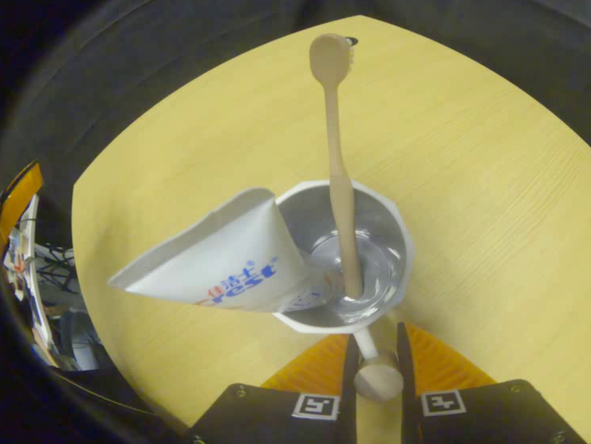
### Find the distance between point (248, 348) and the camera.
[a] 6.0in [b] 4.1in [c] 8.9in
[c]

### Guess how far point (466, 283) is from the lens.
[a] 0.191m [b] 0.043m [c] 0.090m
[a]

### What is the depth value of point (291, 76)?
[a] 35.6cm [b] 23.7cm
[a]

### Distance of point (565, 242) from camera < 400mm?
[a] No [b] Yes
[b]

